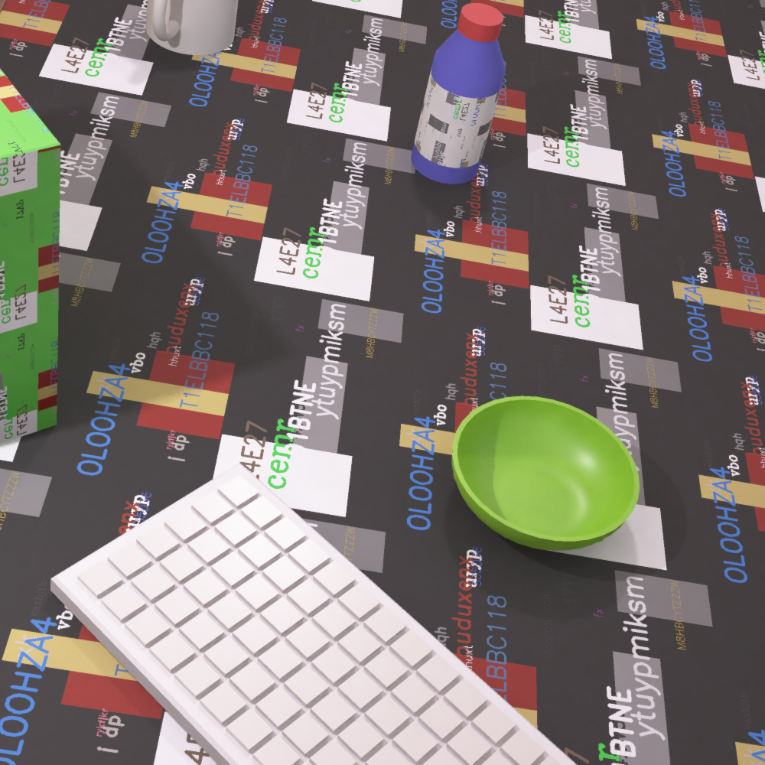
the bottle @ x=460, y=98 camera range - 97.2 cm.
deeper of the bowl @ x=544, y=473 and point x=477, y=44 - Point x=477, y=44.
depth of point x=570, y=536 - 78.8 cm.
closest between point x=696, y=188 and point x=513, y=506 - Point x=513, y=506.
point x=212, y=643 vs point x=594, y=495 farther - Point x=594, y=495.
camera range to point x=117, y=579 - 69.9 cm.
